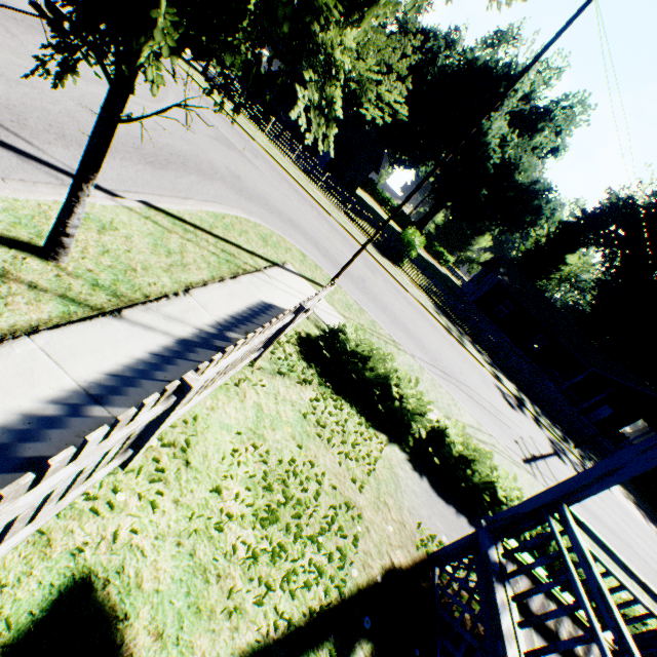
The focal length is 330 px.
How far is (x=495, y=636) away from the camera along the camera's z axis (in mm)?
3287

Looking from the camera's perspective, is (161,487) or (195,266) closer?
(161,487)

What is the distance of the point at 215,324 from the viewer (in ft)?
16.7

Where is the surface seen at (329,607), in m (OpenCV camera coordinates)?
(0.01, 2.85, 3.36)

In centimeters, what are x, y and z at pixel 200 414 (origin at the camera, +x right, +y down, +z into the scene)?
(-153, 102, 392)

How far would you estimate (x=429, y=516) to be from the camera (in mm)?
5617

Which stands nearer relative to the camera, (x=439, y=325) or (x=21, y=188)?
(x=21, y=188)

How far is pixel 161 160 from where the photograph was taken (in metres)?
8.20

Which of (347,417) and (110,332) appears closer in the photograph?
(110,332)

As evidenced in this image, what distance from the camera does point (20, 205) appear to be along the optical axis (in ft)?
13.4

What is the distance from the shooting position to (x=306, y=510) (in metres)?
4.00

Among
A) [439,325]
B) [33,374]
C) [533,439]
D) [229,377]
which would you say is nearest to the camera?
[33,374]

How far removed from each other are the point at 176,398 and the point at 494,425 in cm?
1256

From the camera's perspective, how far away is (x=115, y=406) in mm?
3209

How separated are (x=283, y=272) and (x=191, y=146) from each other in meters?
5.85

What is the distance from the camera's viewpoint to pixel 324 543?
3.83m

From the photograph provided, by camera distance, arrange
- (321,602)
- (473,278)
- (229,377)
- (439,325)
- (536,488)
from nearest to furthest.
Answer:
1. (321,602)
2. (229,377)
3. (536,488)
4. (439,325)
5. (473,278)

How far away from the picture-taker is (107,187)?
5.84 meters

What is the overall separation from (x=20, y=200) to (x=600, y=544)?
8.49 m

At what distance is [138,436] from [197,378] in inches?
33.0

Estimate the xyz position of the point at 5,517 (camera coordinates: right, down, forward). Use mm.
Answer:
(-1469, 862, 1495)

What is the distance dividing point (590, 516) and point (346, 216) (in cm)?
1972

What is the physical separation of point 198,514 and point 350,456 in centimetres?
269
